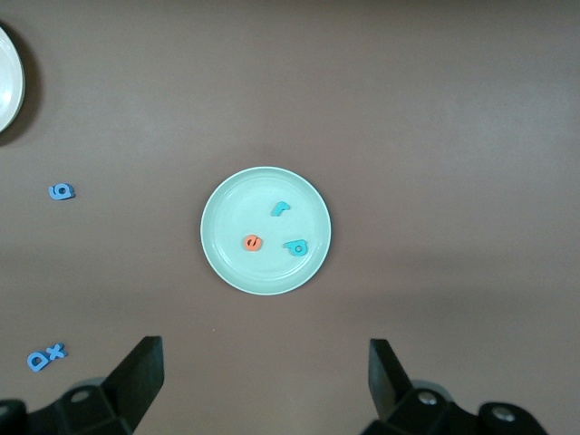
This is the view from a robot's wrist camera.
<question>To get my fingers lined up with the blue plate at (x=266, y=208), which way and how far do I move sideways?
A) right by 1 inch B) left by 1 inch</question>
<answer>B) left by 1 inch</answer>
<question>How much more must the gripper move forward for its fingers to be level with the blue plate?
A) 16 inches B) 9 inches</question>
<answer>A) 16 inches</answer>
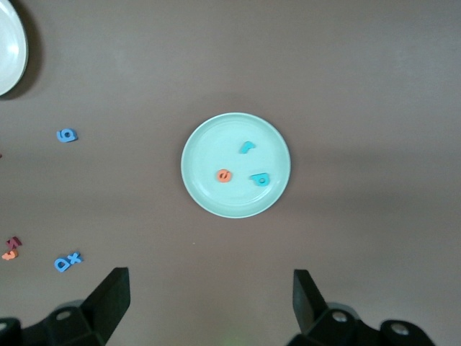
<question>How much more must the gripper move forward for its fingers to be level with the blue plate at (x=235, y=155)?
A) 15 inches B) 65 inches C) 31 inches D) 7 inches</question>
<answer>A) 15 inches</answer>
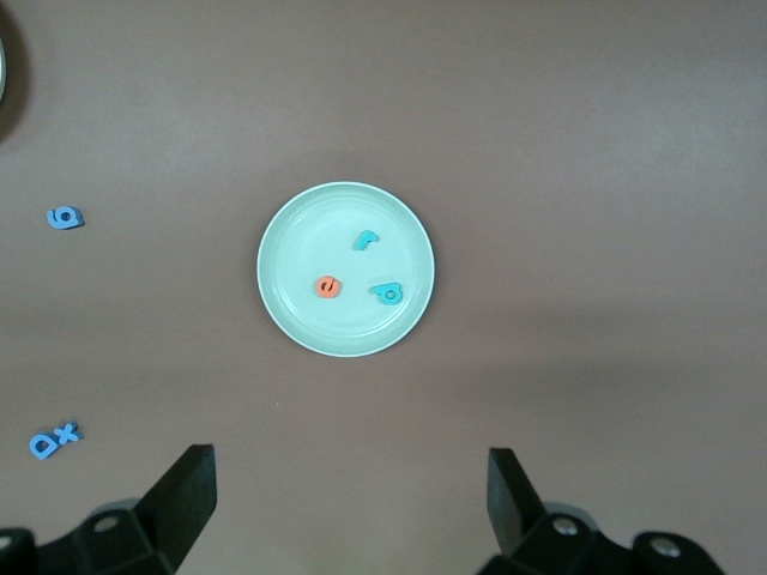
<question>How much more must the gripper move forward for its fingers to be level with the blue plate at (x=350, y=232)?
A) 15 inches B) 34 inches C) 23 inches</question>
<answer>A) 15 inches</answer>
